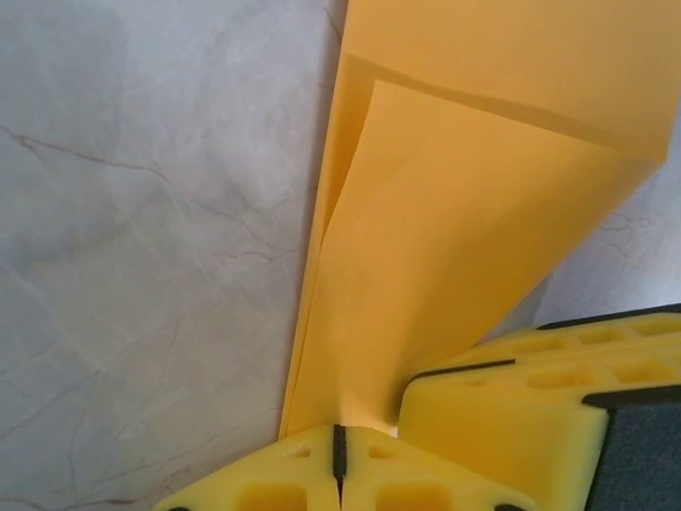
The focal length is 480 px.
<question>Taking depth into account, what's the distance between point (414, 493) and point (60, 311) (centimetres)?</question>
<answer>5.5 centimetres</answer>
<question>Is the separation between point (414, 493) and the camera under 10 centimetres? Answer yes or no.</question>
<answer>yes</answer>
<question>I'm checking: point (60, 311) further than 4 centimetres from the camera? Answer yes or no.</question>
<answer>yes</answer>
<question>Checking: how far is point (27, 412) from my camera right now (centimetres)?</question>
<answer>6.1 centimetres</answer>
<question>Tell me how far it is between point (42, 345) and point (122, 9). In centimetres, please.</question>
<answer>4.2 centimetres</answer>
